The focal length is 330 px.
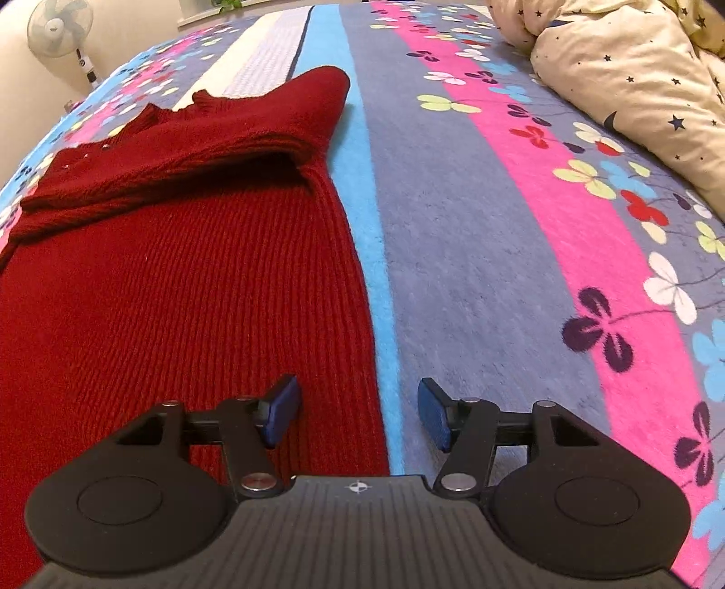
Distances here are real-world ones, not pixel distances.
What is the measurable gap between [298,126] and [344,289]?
14.1cm

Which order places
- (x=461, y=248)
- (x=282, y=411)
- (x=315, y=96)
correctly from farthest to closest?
(x=315, y=96) → (x=461, y=248) → (x=282, y=411)

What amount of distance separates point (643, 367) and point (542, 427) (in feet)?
0.57

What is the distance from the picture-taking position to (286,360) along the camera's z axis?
0.17 meters

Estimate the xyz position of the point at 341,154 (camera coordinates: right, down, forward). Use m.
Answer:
(-0.015, -0.138, 0.297)

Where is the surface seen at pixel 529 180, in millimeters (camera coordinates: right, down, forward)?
(160, -113, 274)

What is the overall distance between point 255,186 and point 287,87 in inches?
5.25

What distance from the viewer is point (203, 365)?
6.84 inches

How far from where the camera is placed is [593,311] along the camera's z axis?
193 mm

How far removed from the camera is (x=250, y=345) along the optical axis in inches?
7.10

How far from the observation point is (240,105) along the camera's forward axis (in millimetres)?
329

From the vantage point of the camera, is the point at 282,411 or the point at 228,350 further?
the point at 228,350

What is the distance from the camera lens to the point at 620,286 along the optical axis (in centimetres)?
20.4

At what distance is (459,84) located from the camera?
1.371ft

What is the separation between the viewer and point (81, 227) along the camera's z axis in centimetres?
26.1

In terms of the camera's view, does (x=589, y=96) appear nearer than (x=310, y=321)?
No

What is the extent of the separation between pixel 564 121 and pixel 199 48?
0.99 m
